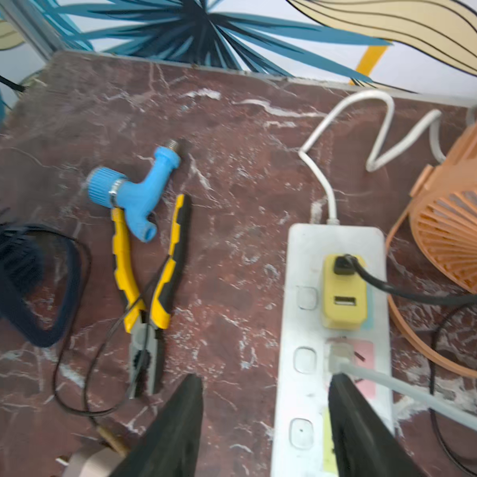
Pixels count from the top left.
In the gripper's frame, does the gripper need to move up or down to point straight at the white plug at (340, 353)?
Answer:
In the gripper's frame, pointing straight at the white plug at (340, 353) requires the gripper to move down.
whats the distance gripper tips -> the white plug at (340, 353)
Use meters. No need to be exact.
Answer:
Distance from the claw tips to the white plug at (340, 353) is estimated at 0.10 meters.
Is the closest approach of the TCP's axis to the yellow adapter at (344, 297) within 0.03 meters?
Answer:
no
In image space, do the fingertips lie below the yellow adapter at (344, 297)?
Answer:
Yes.
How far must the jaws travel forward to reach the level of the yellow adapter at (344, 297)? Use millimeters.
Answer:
Depth-wise, along the approach, the yellow adapter at (344, 297) lies in front of the fingers by 69 millimeters.
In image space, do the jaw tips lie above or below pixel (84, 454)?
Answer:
In the shot, the jaw tips are above pixel (84, 454).
